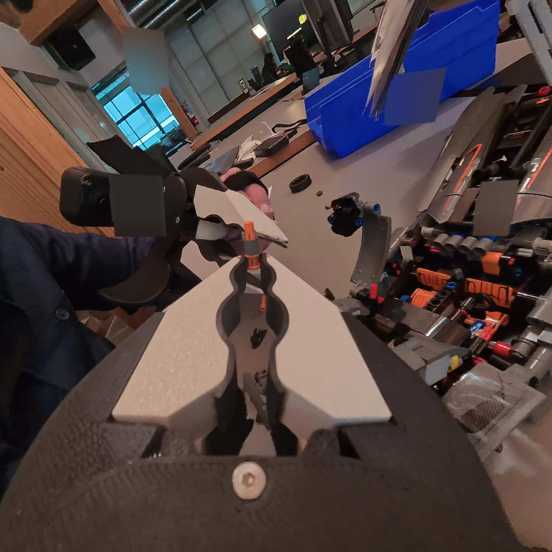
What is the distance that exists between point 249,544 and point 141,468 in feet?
0.072

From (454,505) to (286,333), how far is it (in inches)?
1.99

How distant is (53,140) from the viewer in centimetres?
62.8

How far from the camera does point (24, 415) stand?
0.243m

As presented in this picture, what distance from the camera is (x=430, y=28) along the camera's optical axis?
61.0 centimetres

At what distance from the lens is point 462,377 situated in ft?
0.458

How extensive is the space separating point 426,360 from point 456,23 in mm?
559

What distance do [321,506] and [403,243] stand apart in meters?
0.213

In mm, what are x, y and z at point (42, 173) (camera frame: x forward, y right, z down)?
(564, -498, -216)

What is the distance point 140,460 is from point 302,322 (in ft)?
0.185

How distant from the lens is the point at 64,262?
35.8 centimetres

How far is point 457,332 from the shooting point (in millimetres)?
164

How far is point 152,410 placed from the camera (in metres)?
0.061

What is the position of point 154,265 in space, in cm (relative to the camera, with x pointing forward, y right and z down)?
(38.2, -17.2, -1.3)

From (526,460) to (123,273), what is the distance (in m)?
0.469

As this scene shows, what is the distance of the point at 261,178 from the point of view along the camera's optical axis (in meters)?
0.758

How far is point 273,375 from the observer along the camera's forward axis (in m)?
0.072

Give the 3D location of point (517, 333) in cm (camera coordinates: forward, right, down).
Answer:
(17.7, 13.8, 3.4)
